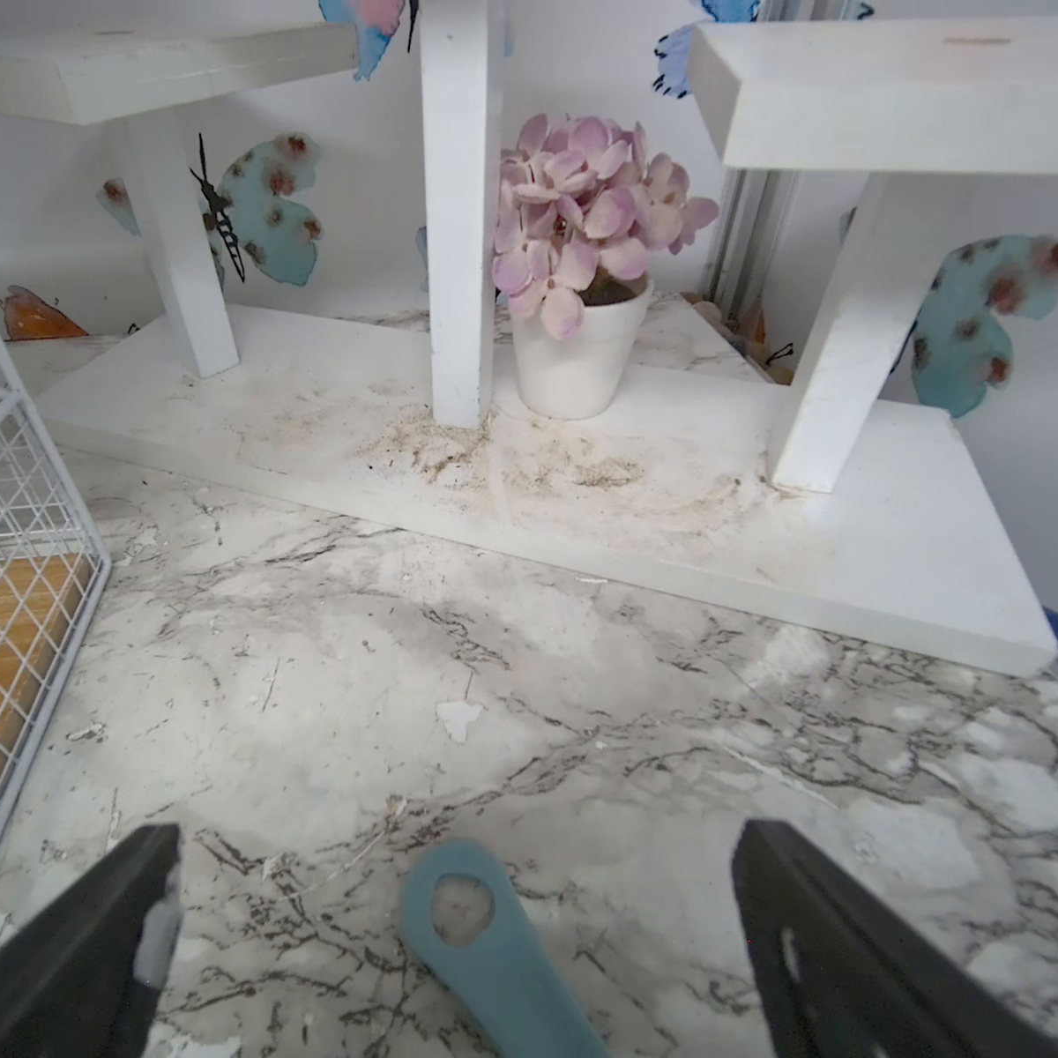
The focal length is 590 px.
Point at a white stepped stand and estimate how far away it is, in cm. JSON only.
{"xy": [649, 513], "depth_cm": 25.4}
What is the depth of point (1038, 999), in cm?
14.7
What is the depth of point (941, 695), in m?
0.207
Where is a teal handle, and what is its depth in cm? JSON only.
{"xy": [481, 945], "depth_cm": 15.3}
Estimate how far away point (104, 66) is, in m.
0.194
